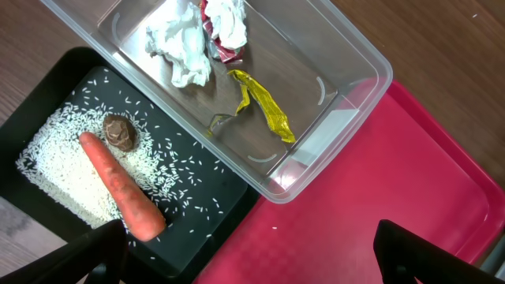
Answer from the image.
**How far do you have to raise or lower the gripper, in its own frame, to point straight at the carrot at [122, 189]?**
Go 10.8 centimeters down.

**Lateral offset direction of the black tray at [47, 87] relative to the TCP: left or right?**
Left, as far as I can tell.

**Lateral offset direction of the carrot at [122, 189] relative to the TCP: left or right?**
Left, as far as I can tell.

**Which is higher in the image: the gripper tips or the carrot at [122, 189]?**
In the image, the carrot at [122, 189] appears higher than the gripper tips.

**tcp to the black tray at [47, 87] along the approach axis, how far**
21.0 centimeters along the approach axis.

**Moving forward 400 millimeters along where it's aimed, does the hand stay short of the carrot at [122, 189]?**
no

